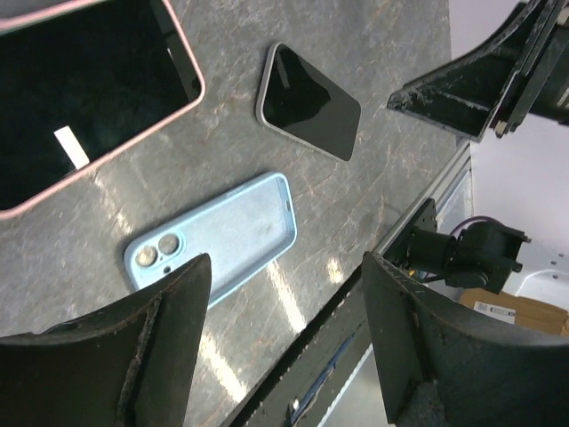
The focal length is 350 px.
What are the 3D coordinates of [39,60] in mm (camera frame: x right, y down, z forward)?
(-125, -77, 172)

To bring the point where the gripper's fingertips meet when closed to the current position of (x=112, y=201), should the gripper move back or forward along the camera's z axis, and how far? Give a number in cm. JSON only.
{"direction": "forward", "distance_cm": 6.9}

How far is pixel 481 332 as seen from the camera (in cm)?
6.6

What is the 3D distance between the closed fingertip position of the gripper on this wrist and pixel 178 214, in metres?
0.133

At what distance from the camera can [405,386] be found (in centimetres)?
9.4

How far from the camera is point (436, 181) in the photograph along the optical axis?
1.982ft

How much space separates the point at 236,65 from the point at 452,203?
552mm

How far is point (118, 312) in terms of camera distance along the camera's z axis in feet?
0.278

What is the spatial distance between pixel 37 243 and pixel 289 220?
0.662ft

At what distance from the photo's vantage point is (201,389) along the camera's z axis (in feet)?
0.959

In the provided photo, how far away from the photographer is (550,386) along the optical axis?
0.046 metres

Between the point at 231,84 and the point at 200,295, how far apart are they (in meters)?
0.193

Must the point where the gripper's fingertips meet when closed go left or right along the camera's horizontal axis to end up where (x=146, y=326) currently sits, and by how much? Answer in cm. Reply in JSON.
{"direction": "left", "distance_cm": 3.2}

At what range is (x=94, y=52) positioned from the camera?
0.189m

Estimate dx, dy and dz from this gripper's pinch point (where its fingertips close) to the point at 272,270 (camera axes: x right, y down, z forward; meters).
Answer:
(-0.015, 0.035, 0.187)

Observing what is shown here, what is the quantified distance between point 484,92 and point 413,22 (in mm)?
272

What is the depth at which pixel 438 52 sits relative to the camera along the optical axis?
1.771ft

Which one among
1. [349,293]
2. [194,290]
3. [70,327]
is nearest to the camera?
[70,327]

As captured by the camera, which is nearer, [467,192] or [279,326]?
[279,326]

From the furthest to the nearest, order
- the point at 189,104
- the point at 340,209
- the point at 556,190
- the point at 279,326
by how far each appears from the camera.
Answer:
the point at 556,190 > the point at 340,209 > the point at 279,326 > the point at 189,104

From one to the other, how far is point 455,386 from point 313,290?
32.7cm

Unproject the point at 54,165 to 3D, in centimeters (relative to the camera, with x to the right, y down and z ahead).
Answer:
(-12.5, -2.7, 18.3)

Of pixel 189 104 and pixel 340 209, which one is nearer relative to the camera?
pixel 189 104

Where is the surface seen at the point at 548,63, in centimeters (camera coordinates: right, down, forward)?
(17.9, -10.5, 23.8)

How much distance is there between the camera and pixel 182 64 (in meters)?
0.227

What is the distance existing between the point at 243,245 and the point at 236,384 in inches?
5.26

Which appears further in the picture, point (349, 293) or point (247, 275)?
point (349, 293)
